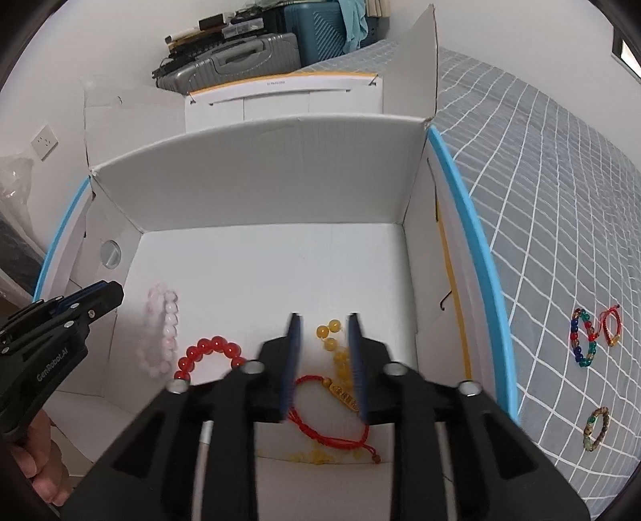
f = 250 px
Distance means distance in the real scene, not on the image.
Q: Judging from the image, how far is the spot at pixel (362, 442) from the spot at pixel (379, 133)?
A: 227 mm
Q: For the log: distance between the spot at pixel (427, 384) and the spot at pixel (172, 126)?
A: 453 mm
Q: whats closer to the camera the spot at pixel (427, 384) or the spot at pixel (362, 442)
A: The spot at pixel (427, 384)
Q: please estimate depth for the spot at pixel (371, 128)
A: 152 mm
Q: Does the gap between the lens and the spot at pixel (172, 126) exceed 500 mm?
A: No
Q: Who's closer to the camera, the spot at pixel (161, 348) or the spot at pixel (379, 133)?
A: The spot at pixel (379, 133)
